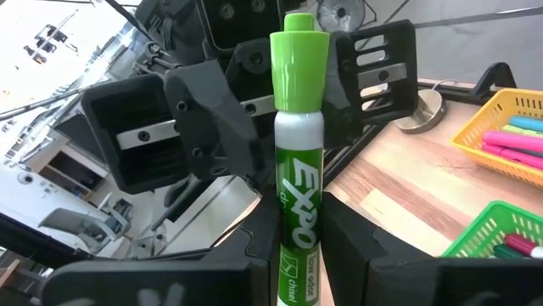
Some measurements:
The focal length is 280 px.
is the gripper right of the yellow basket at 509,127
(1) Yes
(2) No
2

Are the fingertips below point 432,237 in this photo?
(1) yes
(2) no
2

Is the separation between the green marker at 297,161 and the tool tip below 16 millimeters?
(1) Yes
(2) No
2

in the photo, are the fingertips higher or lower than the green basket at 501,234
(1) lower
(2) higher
2

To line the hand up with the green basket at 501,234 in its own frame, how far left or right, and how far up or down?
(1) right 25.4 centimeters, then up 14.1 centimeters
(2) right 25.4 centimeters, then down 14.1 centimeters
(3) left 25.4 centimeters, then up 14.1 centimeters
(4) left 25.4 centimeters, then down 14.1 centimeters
2

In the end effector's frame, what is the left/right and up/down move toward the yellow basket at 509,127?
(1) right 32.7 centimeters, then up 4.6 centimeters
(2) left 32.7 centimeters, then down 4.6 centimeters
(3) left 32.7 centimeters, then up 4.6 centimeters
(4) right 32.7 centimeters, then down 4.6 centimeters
4

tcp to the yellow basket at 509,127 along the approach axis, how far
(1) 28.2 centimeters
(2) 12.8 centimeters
1

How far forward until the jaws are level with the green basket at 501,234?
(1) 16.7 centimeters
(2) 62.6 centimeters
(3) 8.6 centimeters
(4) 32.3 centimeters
1

